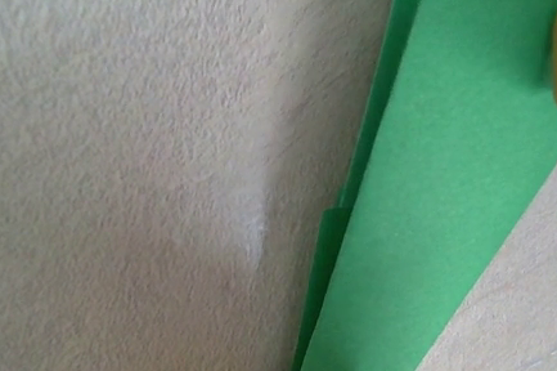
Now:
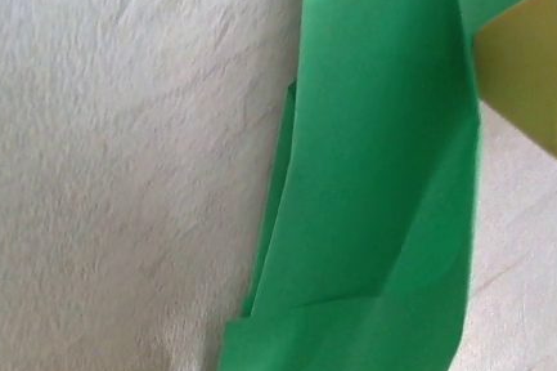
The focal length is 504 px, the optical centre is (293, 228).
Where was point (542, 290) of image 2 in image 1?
out of view
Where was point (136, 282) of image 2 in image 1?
[276, 125]
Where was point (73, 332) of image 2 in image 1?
[205, 168]
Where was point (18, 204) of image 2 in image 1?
out of view
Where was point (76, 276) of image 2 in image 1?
[217, 101]
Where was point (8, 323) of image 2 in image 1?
[141, 140]
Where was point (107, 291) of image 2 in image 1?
[245, 128]
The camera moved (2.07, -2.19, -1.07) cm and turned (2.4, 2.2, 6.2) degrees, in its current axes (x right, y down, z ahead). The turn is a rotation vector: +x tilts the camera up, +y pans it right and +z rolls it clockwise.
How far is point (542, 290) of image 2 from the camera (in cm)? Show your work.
Match in image 1: out of view, so can't triangulate
Depth by eye ≈ 16.6 cm
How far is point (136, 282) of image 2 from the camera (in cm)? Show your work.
Match in image 1: (276, 125)
Lens distortion: small
With the camera's turn undone = (276, 125) rotated by (-2.4, -2.2, -6.2) degrees = (247, 150)
Parallax in y = 150 − 282 = -132 px
Pixels from centre = 150 − 228 = -78 px
Depth = (focal length × move down − pixels from centre × move ahead) ÷ parallax = (504 × (-2.19) − (-78) × (-1.07)) ÷ (-132) = (-1103.76 − 83.46) ÷ (-132) = -1187.22 ÷ (-132) = 9.0 cm
